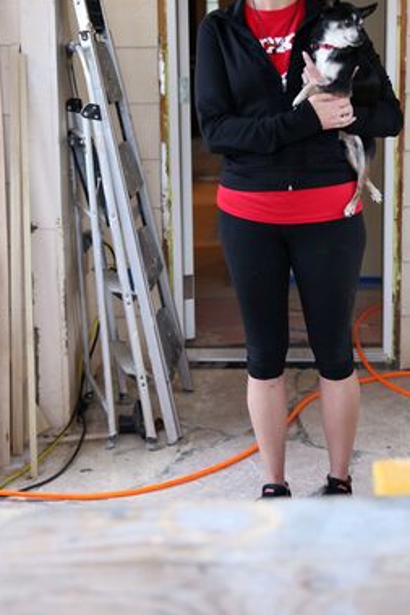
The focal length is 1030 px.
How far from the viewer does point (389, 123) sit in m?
2.59

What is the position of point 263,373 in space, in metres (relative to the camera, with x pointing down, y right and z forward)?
(0.18, 0.16, 2.81)

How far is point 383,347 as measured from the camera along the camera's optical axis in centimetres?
450

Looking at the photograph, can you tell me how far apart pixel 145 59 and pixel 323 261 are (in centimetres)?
190

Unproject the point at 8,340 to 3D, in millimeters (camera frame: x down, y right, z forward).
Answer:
(107, -642, 3432)

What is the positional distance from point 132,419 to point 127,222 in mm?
728

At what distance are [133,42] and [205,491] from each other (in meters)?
1.90

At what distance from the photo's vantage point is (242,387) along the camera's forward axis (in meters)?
4.26

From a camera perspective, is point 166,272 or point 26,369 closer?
point 26,369

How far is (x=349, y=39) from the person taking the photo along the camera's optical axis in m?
2.46

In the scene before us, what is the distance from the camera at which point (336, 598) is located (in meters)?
0.91

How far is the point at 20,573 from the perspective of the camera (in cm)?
96

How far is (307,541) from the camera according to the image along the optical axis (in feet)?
3.27

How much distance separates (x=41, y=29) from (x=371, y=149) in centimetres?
135

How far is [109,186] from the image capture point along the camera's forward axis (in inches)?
139

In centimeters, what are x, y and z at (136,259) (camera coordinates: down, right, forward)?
(-16, -23, 356)

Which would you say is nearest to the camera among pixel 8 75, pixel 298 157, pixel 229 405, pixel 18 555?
pixel 18 555

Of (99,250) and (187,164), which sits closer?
(99,250)

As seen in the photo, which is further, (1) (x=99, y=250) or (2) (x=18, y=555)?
(1) (x=99, y=250)

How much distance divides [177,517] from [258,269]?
5.30 ft

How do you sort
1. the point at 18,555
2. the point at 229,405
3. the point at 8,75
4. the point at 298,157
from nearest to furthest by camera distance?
the point at 18,555 → the point at 298,157 → the point at 8,75 → the point at 229,405

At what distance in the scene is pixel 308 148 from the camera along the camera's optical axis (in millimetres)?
2550

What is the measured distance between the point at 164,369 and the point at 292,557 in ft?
8.78
